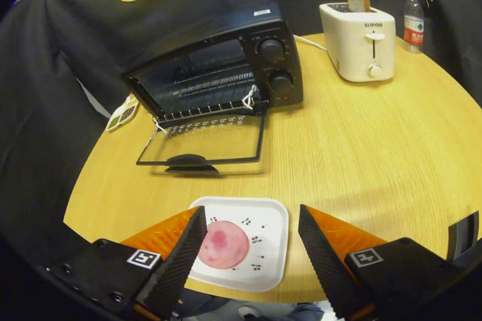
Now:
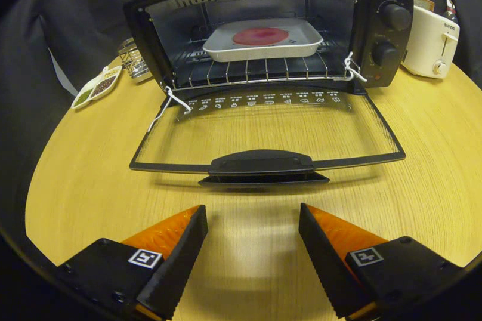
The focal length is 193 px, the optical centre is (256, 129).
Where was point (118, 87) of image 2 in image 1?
[137, 114]
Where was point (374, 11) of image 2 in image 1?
[254, 52]
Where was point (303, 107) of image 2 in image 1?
[233, 126]
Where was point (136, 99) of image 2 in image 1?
[149, 124]
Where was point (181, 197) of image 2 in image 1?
[164, 179]
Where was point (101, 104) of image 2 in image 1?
[127, 127]
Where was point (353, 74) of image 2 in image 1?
[252, 102]
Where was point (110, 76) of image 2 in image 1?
[131, 105]
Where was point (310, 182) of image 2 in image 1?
[210, 170]
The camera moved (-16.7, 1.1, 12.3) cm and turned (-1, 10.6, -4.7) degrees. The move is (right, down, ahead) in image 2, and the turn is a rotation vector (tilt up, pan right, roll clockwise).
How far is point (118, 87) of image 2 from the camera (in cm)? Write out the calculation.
In image 1: (137, 114)
Lens distortion: too large to triangulate
Depth ≈ 32.3 cm
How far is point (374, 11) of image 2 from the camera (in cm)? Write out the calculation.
In image 1: (254, 52)
Lens distortion: too large to triangulate
Depth ≈ 13.6 cm
